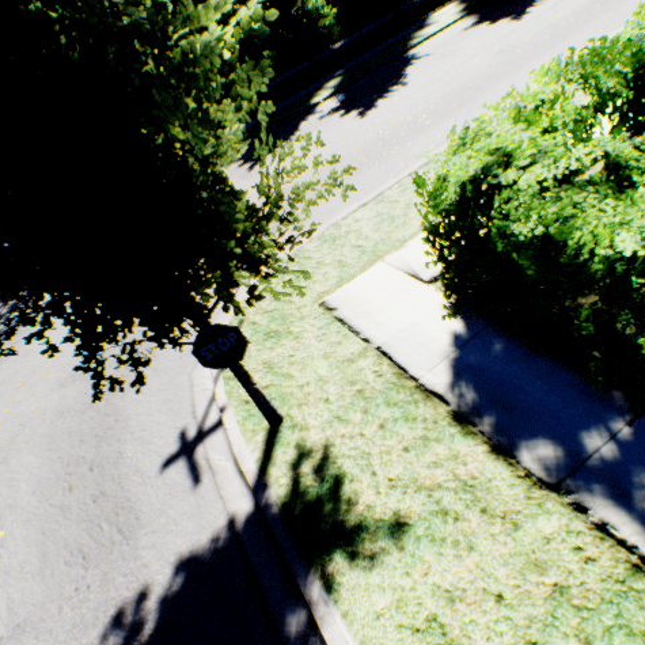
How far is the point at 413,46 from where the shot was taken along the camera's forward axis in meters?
17.2

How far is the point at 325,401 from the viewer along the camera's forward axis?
5075mm

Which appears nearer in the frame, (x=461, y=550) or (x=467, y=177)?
(x=461, y=550)

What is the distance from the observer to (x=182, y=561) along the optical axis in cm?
438

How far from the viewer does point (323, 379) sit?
211 inches

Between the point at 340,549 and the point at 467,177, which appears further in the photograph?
the point at 467,177

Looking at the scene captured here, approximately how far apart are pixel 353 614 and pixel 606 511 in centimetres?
208

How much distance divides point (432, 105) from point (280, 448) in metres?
10.3

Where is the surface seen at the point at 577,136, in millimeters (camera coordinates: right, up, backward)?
(2227, 1605, -3748)

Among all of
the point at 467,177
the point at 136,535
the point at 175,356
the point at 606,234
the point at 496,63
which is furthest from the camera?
the point at 496,63

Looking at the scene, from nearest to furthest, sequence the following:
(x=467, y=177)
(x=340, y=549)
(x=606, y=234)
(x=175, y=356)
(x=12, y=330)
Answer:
(x=12, y=330) < (x=606, y=234) < (x=340, y=549) < (x=467, y=177) < (x=175, y=356)

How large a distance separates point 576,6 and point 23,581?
18.4 metres

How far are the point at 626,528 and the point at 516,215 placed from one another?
255 cm

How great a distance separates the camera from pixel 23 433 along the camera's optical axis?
24.3 feet

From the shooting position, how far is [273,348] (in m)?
6.26

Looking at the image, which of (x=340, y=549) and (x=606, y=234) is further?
(x=340, y=549)

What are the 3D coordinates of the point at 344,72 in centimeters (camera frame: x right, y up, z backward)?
(96, 1017, -1835)

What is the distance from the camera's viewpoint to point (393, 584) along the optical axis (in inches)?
130

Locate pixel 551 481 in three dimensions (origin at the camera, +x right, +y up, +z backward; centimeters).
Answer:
(188, -130, -339)

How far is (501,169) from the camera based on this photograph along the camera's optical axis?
4.30 metres

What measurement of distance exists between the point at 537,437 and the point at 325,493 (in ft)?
6.67

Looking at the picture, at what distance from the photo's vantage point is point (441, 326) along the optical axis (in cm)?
522

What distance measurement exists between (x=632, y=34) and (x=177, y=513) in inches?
311
